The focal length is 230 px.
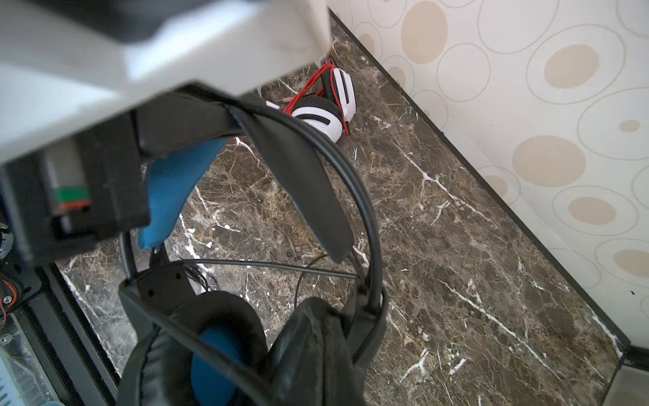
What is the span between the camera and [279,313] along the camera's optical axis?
378 millimetres

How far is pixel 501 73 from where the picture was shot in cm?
40.6

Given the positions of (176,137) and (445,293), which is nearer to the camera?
(176,137)

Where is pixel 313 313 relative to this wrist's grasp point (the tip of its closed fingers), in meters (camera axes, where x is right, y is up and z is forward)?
(-0.005, -0.015, 0.046)

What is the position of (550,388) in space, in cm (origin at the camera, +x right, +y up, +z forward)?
(41.0, -31.8, 41.1)

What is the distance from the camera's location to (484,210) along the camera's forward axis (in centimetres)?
49.0

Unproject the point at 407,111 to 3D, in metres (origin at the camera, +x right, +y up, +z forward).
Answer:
(0.194, 0.193, 0.530)

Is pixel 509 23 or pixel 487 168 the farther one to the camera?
pixel 487 168

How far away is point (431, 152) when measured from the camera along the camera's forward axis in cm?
51.0

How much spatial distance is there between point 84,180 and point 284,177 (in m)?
0.068

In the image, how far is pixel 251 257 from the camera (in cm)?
39.4

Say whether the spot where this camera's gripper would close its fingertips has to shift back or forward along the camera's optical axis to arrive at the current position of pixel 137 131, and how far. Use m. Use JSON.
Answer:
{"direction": "back", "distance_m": 0.022}

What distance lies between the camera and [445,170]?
50.2cm

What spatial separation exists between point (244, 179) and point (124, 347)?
296 millimetres

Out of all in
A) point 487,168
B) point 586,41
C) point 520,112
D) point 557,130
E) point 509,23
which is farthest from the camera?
point 487,168

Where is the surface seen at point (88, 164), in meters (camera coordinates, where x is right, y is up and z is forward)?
(-0.066, 0.009, 0.064)

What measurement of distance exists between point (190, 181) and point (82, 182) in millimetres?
98

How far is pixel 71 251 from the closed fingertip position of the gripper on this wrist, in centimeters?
8.5

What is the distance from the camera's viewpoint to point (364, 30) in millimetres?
566

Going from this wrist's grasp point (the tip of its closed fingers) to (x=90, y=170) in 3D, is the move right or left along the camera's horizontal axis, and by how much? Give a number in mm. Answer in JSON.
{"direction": "left", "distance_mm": 65}

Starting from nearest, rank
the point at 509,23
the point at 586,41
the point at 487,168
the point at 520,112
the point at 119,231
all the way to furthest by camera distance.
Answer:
1. the point at 119,231
2. the point at 586,41
3. the point at 509,23
4. the point at 520,112
5. the point at 487,168

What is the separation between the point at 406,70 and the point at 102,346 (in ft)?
2.441

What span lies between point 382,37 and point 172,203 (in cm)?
58.4

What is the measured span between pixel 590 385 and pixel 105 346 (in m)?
0.832

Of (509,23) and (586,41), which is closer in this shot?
(586,41)

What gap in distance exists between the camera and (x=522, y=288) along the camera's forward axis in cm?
45.5

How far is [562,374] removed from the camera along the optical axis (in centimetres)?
42.1
